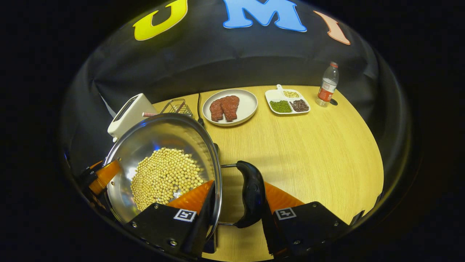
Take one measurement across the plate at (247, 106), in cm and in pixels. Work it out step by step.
Physical size ≈ 20.4 cm
Edges: (202, 107), (256, 107)
Apparent size = 256 - 202 = 54 px
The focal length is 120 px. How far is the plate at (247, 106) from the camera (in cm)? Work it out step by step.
Distance from the camera = focal length × physical size / apparent size = 120 × 20.4 / 54 = 45.3 cm
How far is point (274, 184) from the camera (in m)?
0.24
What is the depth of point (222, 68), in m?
0.43
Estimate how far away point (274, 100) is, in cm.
41.4
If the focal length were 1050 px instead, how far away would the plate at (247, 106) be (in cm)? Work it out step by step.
Distance from the camera = focal length × physical size / apparent size = 1050 × 20.4 / 54 = 396.7 cm
